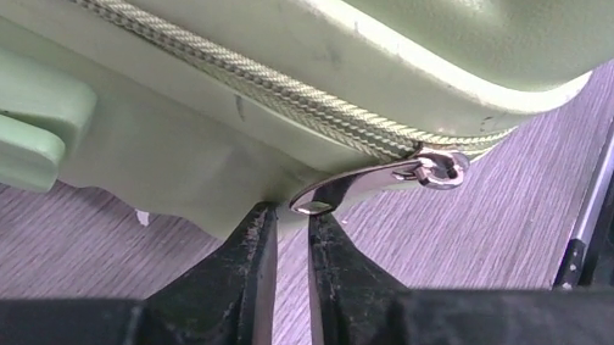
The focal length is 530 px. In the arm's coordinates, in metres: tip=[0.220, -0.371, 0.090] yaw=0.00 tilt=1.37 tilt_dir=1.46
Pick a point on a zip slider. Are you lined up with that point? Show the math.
Zip slider: at (434, 168)
Where the gripper would land if it went straight down: (290, 217)
Gap right in the picture ~ 0.001 m
Gap up in the picture ~ -0.008 m (as if seen from straight overhead; perspective puts the point's pixel above the landing spot)
Picture right, in the arm's axes = (cos(yaw), sin(yaw)) = (cos(0.00), sin(0.00)) = (1.000, 0.000)
Picture up, in the arm's axes = (-sin(yaw), cos(yaw)) = (0.000, 1.000)
Move = gap right * picture right + gap up * picture up = 0.001 * (1.000, 0.000) + (-0.008) * (0.000, 1.000) = (0.001, -0.008) m
Goal = tip + move = (0.220, -0.371) + (0.001, -0.008) = (0.221, -0.379) m
Distance to move = sqrt(0.001**2 + (-0.008)**2) = 0.008 m
Lined up (within 0.02 m)? 0.008 < 0.02, so yes
